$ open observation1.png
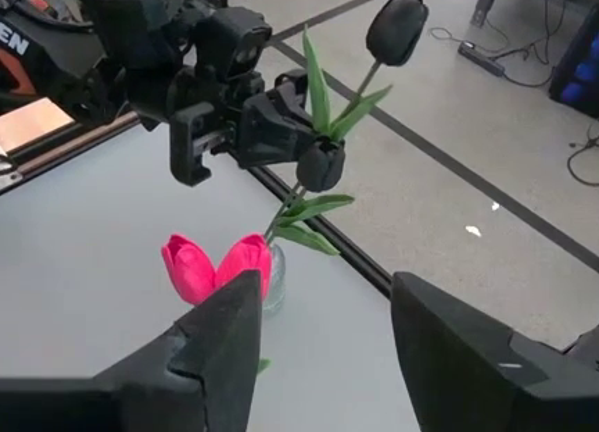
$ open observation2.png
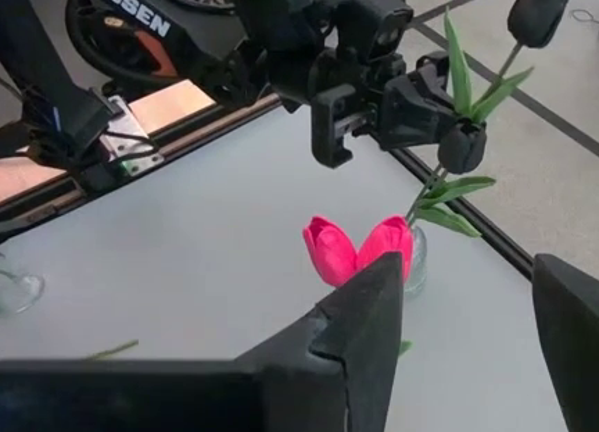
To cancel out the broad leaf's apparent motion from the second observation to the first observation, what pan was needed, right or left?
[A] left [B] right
A
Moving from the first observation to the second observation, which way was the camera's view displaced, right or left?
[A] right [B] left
B
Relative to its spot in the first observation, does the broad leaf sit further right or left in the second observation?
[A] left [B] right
B
